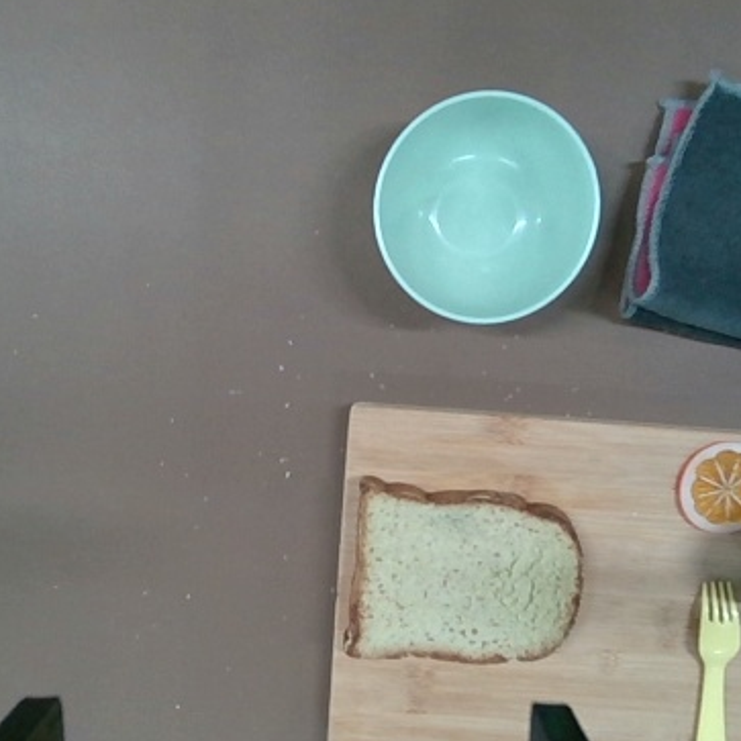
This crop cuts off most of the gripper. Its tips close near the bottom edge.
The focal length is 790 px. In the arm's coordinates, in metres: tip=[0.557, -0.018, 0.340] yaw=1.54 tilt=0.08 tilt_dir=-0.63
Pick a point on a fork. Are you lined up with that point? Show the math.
Fork: pixel (721, 623)
Spot straight below the gripper: (357, 435)
Offset right in the picture ≈ 0.227 m
Offset up in the picture ≈ -0.119 m
Picture right, in the arm's axes = (cos(yaw), sin(yaw)) = (cos(1.54), sin(1.54)) = (0.031, 1.000)
Picture up, in the arm's axes = (-sin(yaw), cos(yaw)) = (-1.000, 0.031)
Move = offset right × picture right + offset up × picture up = 0.227 × (0.031, 1.000) + (-0.119) × (-1.000, 0.031) = (0.126, 0.223) m
Goal = tip + move = (0.557, -0.018) + (0.126, 0.223) = (0.683, 0.205) m
Distance to move = √(0.126² + 0.223²) = 0.256 m
Lined up (within 0.02 m)? 0.256 ≥ 0.02, so no
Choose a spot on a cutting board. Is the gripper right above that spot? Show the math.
Cutting board: pixel (625, 666)
Spot straight below the gripper: (357, 435)
Offset right in the picture ≈ 0.173 m
Offset up in the picture ≈ -0.155 m
Picture right, in the arm's axes = (cos(yaw), sin(yaw)) = (cos(1.54), sin(1.54)) = (0.031, 1.000)
Picture up, in the arm's axes = (-sin(yaw), cos(yaw)) = (-1.000, 0.031)
Move = offset right × picture right + offset up × picture up = 0.173 × (0.031, 1.000) + (-0.155) × (-1.000, 0.031) = (0.160, 0.168) m
Goal = tip + move = (0.557, -0.018) + (0.160, 0.168) = (0.717, 0.150) m
Distance to move = √(0.160² + 0.168²) = 0.232 m
Lined up (within 0.02 m)? 0.232 ≥ 0.02, so no
